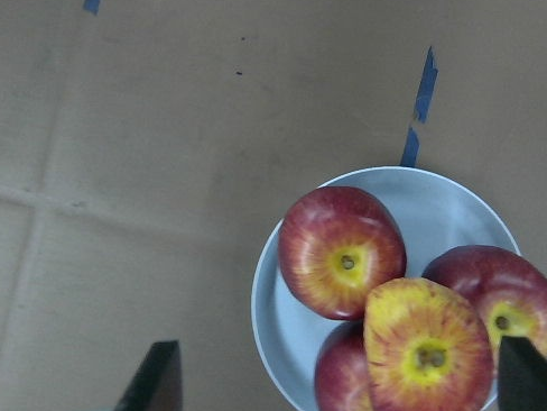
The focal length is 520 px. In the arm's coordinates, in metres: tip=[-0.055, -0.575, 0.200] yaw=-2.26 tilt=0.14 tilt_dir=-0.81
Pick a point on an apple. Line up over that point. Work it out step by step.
Apple: at (342, 246)
Where the gripper would land: (317, 281)
Error right in the picture ≈ 0.014 m
Error up in the picture ≈ 0.019 m
Picture right, in the arm's axes = (cos(yaw), sin(yaw)) = (cos(-2.26), sin(-2.26)) = (-0.636, -0.772)
Picture up, in the arm's axes = (-sin(yaw), cos(yaw)) = (0.772, -0.636)
Move = error right × picture right + error up × picture up = 0.014 × (-0.636, -0.772) + 0.019 × (0.772, -0.636) = (0.006, -0.023) m
New position = tip + move = (-0.055, -0.575) + (0.006, -0.023) = (-0.049, -0.598) m
Length of the move = √(0.006² + (-0.023)²) = 0.024 m
Lined up before the move (within 0.02 m)? 0.024 ≥ 0.02, so no
